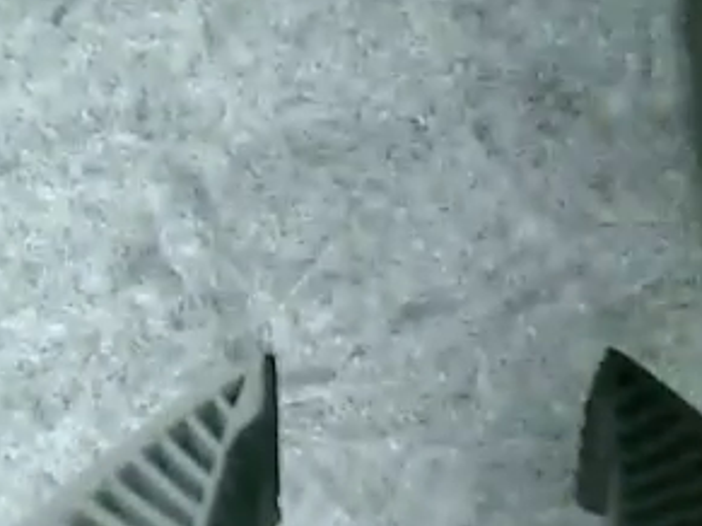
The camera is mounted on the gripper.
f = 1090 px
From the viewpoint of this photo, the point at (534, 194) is 0.209 m away.
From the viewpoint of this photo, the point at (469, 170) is 0.206 m away.
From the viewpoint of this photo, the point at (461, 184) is 0.207 m away.
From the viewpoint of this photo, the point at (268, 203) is 0.209 m away.
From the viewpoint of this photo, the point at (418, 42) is 0.193 m away.
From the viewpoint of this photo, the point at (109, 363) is 0.223 m away.
